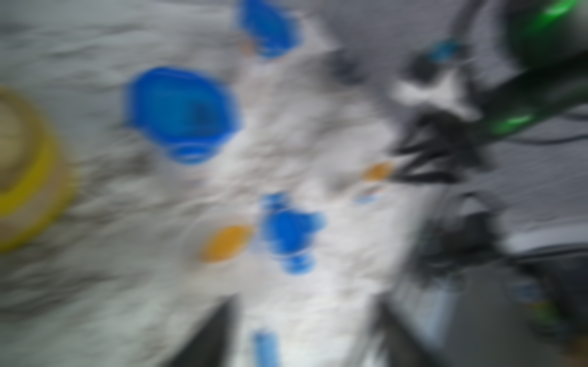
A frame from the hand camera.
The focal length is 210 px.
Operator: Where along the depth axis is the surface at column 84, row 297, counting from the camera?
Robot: Roughly 8 in.
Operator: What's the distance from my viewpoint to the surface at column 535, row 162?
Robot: Roughly 21 in.
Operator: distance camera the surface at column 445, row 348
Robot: Roughly 16 in.
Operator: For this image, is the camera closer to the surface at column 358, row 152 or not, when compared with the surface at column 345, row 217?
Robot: No.
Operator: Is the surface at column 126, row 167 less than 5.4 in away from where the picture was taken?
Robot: No.
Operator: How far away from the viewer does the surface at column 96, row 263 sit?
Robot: Roughly 9 in.
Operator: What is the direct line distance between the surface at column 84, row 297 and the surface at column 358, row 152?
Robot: Roughly 20 in.
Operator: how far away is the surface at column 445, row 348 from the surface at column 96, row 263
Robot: Roughly 23 in.
